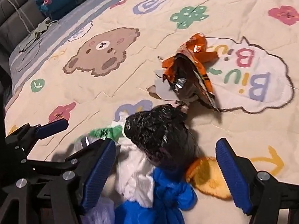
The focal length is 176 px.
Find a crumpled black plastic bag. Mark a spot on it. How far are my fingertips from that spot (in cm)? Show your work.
Where the fingertips would meet: pixel (167, 143), depth ~ 12.9 cm
Crumpled black plastic bag: pixel (161, 135), depth ~ 14.9 cm
Forward = object depth - fingertip depth = 14.9 - 12.9 = 2.0 cm
Right of the fingertips ~ -0.5 cm
Down from the fingertips ~ -0.1 cm
Straight-line distance = sqrt(forward**2 + right**2 + down**2) = sqrt(2.0**2 + (-0.5)**2 + (-0.1)**2) = 2.1 cm
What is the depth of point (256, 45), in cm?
25.9
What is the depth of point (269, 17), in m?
0.29
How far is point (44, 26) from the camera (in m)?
1.15
